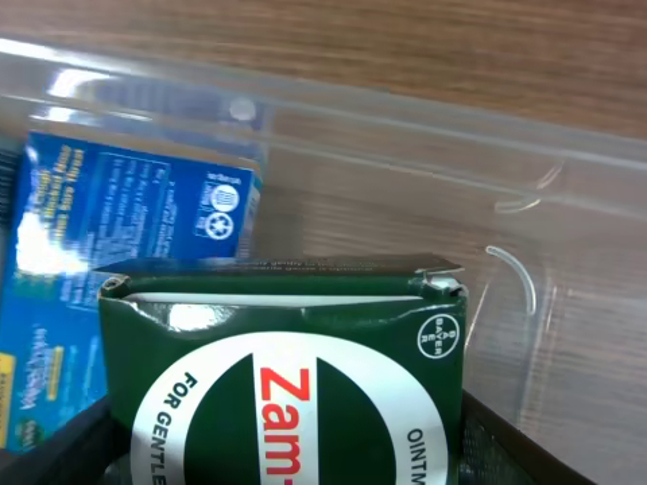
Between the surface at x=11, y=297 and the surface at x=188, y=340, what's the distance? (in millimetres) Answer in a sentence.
My estimate is 113 mm.
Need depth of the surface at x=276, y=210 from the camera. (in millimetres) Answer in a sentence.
I'd estimate 179 mm.
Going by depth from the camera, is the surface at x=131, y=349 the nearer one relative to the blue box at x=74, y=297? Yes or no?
yes
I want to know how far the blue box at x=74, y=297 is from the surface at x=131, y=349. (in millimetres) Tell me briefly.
About 89 mm.
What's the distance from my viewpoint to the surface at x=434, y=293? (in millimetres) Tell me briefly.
Around 71 mm.
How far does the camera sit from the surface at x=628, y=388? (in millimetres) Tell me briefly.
Estimated at 176 mm.
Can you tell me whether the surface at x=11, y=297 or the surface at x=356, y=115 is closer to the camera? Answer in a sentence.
The surface at x=11, y=297 is in front.
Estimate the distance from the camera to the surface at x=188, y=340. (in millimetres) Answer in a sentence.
I'd estimate 69 mm.
